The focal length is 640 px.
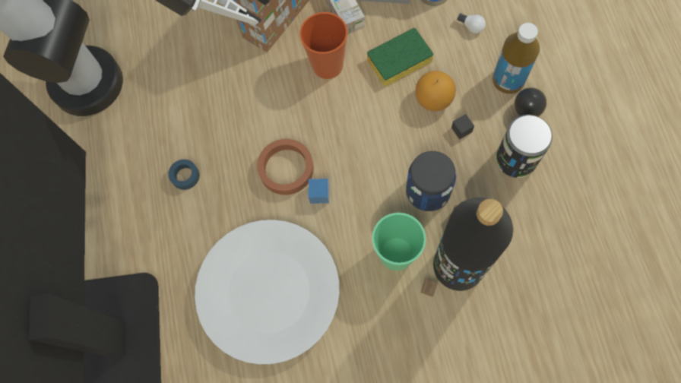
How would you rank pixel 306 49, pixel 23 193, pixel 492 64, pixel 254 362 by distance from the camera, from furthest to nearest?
1. pixel 492 64
2. pixel 306 49
3. pixel 254 362
4. pixel 23 193

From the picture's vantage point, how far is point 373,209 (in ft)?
3.710

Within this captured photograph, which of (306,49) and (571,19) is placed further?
(571,19)

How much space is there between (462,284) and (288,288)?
0.291 m

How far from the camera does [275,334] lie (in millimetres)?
1061

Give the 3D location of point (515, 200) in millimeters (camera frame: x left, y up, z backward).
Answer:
(-308, -15, -1124)

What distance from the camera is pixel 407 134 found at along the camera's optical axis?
3.856ft

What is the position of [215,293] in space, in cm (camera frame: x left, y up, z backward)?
(21.2, -17.3, -108.3)

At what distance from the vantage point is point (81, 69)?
3.737 ft

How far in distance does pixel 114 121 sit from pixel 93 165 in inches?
3.63

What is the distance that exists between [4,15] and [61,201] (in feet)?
0.977

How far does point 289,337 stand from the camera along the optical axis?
1055mm

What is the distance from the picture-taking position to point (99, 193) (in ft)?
3.823

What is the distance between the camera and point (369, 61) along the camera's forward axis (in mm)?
1218

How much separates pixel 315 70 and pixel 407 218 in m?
0.355

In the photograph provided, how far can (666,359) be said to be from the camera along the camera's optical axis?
1.024m

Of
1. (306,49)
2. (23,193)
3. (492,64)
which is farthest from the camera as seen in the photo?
(492,64)

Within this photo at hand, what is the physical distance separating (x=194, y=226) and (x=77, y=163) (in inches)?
8.75

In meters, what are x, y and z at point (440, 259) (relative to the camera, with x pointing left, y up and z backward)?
(-0.155, -0.106, -0.993)

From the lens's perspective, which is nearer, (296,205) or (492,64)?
(296,205)

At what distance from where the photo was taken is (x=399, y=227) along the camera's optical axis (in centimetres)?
106.5

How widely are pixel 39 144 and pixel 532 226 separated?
79.4 cm
